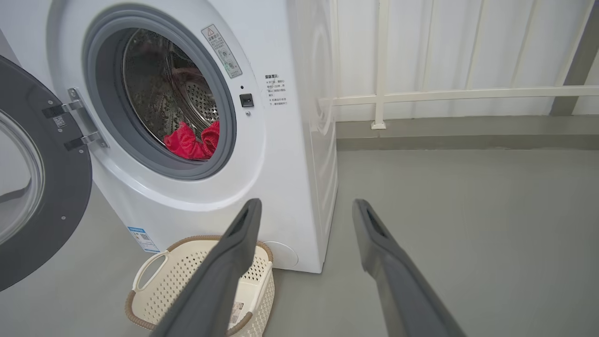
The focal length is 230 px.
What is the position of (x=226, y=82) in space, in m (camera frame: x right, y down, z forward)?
(-0.120, -0.176, 0.382)

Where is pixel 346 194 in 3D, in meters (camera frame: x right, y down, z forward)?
(0.189, 0.029, 0.896)

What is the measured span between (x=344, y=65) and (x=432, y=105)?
53.2 cm

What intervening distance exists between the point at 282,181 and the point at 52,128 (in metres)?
0.474

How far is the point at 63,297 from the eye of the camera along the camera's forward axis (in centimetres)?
65.0

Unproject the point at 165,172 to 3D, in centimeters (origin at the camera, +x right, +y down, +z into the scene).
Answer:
(-30.9, -3.6, 53.0)

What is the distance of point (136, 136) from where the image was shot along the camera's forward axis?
540 millimetres

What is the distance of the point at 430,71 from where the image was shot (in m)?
1.105

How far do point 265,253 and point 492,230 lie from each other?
0.658 metres

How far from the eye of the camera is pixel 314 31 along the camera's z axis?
423mm

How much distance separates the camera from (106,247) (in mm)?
828

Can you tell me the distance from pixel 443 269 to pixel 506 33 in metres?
1.108

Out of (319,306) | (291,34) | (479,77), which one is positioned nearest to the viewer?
(291,34)

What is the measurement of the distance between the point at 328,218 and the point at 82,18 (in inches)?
26.47

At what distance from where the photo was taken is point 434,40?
103.4 centimetres

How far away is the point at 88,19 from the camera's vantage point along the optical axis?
0.365 m

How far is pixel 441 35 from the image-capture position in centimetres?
101.8

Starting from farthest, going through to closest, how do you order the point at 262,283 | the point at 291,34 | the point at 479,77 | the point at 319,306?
the point at 479,77 > the point at 319,306 > the point at 262,283 > the point at 291,34

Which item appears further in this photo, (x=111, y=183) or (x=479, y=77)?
(x=479, y=77)

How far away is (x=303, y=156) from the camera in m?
0.403

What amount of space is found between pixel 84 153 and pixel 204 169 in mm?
272

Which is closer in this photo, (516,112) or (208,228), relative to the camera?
(208,228)

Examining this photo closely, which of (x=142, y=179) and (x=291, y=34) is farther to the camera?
(x=142, y=179)
